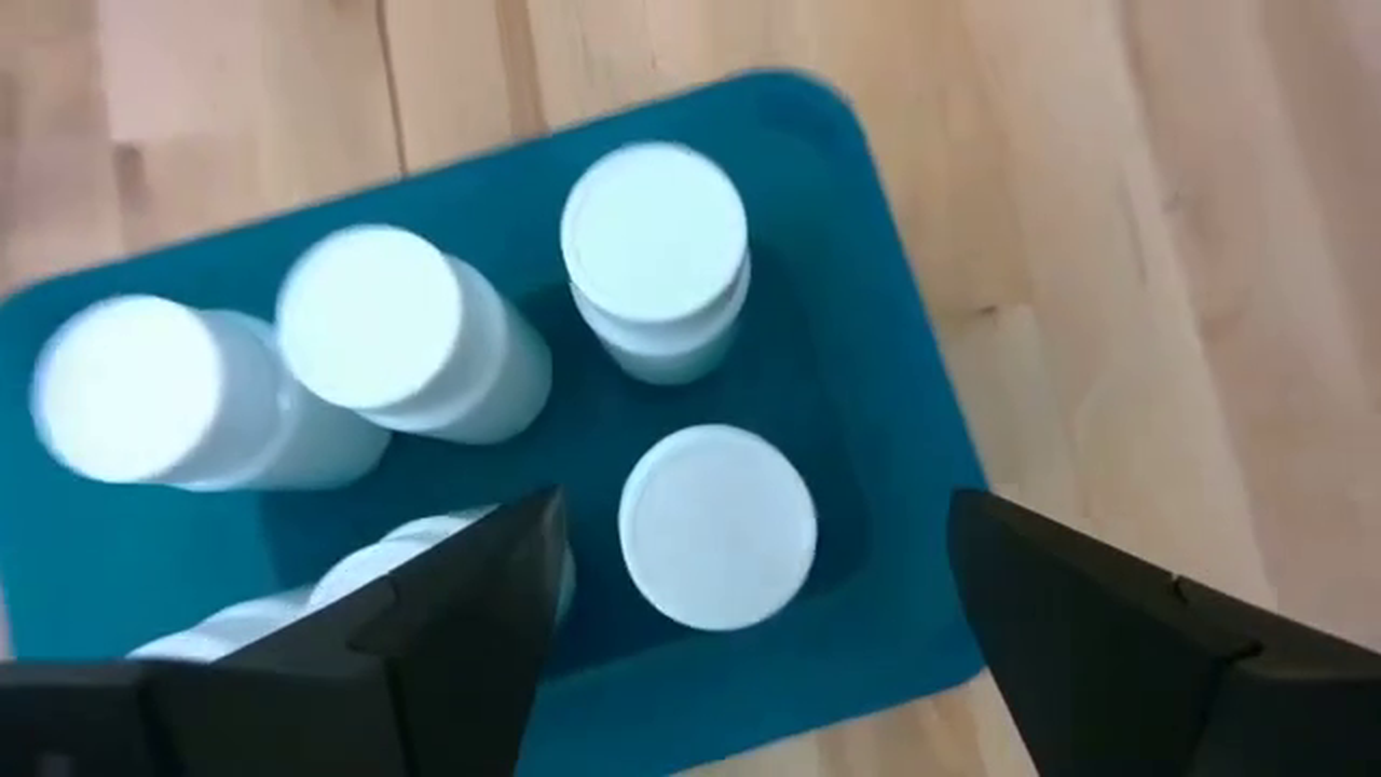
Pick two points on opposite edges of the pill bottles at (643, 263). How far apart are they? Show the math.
True size: about 3.5 cm
Edge pixels: (566, 263), (749, 263)
Apparent size = 749 - 566 = 183 px
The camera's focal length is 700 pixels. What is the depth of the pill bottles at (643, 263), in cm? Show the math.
Depth = focal length * true size / apparent size = 700 * 3.5 / 183 = 13.4 cm
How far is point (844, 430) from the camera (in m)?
0.209
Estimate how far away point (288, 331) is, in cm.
13.2
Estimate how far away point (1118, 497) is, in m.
0.206
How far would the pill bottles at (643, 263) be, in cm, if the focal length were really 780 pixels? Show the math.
Depth = focal length * true size / apparent size = 780 * 3.5 / 183 = 14.9 cm
